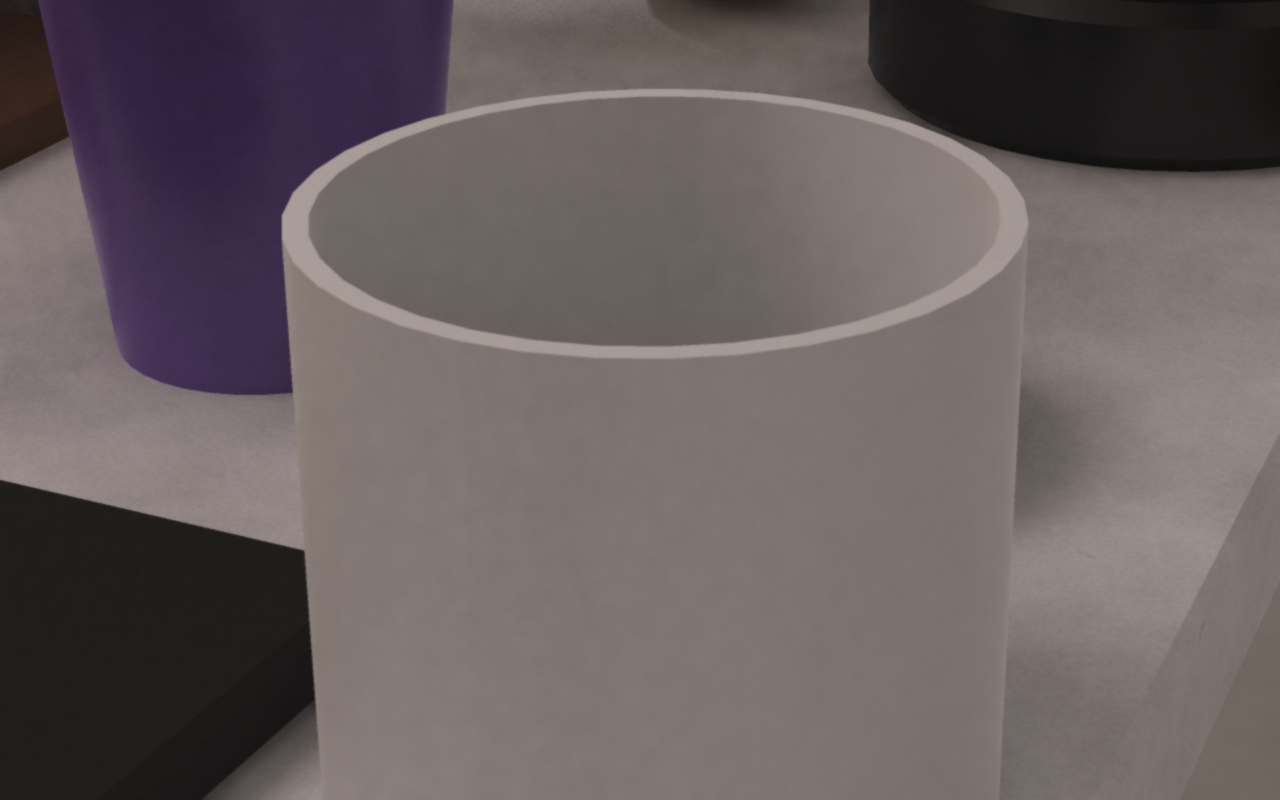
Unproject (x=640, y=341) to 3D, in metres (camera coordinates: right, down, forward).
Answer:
(0.000, -0.008, 0.362)

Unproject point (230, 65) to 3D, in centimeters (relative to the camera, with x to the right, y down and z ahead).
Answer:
(-6.4, -5.2, 42.6)

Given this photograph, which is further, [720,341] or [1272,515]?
[1272,515]

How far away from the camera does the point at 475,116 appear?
34.1 cm

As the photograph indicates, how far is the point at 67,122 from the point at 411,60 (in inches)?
2.37

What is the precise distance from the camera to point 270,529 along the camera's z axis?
41.4 centimetres

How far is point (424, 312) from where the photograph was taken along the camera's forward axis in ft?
1.135

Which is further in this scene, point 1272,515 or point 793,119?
point 1272,515

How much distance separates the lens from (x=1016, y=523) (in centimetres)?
41.2

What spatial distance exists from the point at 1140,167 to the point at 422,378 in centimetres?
29.7

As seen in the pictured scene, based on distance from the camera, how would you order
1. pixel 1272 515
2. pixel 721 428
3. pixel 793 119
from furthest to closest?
pixel 1272 515 > pixel 793 119 > pixel 721 428

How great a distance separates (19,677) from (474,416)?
3.95 inches

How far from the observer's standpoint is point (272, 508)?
1.377 feet

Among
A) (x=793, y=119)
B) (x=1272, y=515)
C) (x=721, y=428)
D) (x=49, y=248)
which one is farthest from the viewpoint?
(x=49, y=248)

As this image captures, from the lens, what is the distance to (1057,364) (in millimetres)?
465

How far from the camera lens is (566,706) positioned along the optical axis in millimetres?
292

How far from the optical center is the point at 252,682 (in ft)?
1.152

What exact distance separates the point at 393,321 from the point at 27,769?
0.286 ft

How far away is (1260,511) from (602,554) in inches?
6.71

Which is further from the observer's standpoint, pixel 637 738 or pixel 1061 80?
pixel 1061 80

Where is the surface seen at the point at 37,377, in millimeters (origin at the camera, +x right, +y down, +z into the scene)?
(-103, -4, 465)

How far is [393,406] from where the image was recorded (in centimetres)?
28.7

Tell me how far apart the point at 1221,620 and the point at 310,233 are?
16.2 cm
